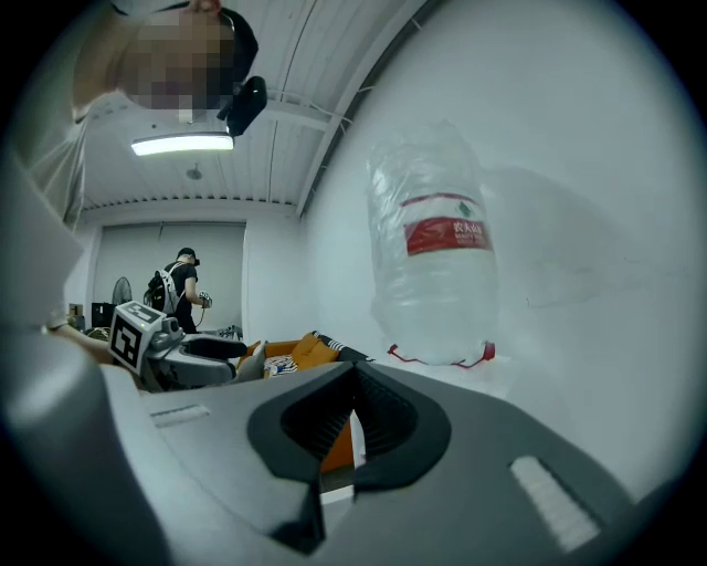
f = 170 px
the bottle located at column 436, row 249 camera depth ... 24.3 cm
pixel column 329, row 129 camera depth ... 133.2 cm
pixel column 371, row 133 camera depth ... 100.1 cm
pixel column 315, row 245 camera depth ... 226.5 cm
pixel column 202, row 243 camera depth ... 238.8 cm
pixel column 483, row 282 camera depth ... 23.8 cm
